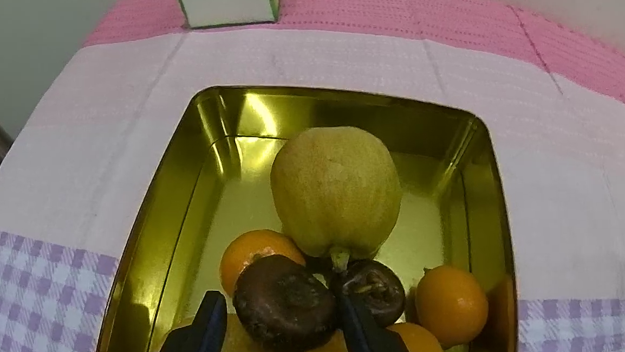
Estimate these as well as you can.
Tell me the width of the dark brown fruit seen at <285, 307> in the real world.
3.8 cm
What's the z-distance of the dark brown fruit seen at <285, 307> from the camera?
10.7 cm
